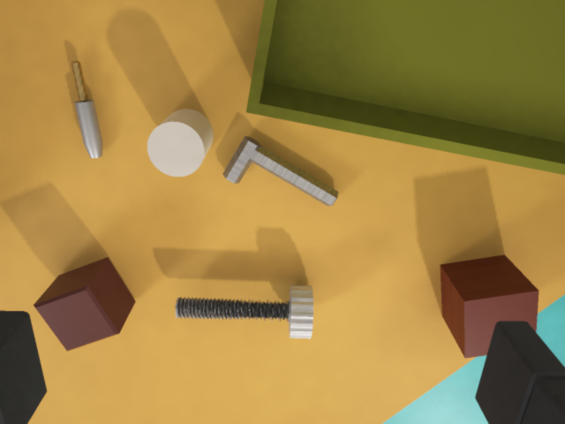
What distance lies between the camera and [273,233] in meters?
0.246

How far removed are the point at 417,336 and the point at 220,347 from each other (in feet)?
0.398

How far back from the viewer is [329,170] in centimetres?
23.2

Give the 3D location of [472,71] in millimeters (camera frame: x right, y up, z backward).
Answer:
(89, 66, -210)

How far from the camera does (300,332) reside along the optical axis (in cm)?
23.8

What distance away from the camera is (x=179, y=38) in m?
0.207

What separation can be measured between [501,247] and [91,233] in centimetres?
22.8

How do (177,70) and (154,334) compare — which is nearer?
(177,70)

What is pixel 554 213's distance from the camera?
0.243 meters

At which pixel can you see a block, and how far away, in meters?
(86, 304), 0.226 meters

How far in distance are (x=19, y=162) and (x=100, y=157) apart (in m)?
0.041

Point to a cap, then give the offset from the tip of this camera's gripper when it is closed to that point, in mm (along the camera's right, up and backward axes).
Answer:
(180, 142), offset (-41, 63, -96)

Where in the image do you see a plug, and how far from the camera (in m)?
(86,116), 0.212 m

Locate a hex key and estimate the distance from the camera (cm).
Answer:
(278,169), 22.3 cm

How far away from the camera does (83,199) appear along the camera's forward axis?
0.238m

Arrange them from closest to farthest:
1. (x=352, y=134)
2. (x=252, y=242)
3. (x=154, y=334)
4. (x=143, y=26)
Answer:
1. (x=143, y=26)
2. (x=352, y=134)
3. (x=252, y=242)
4. (x=154, y=334)

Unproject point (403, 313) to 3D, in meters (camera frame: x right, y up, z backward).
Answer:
(0.073, -0.060, -0.268)

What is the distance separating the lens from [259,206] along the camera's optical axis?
240 millimetres

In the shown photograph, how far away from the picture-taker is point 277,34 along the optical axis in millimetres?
203

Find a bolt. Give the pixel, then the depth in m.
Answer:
(238,309), 0.244 m

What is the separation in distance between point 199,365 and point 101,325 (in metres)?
0.076

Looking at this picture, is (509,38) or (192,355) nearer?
(509,38)
